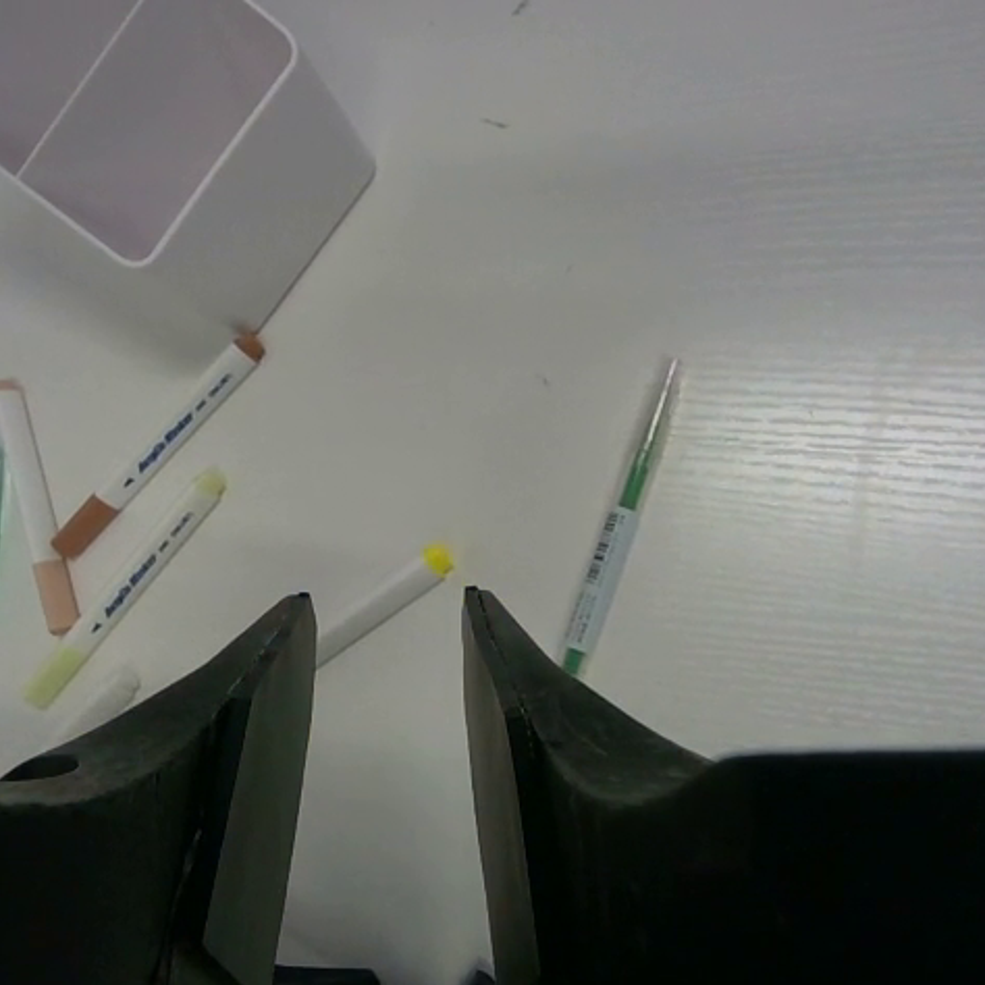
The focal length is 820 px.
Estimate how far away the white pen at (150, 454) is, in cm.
34.7
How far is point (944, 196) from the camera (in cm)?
25.7
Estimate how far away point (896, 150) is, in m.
0.264
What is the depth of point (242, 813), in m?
0.087
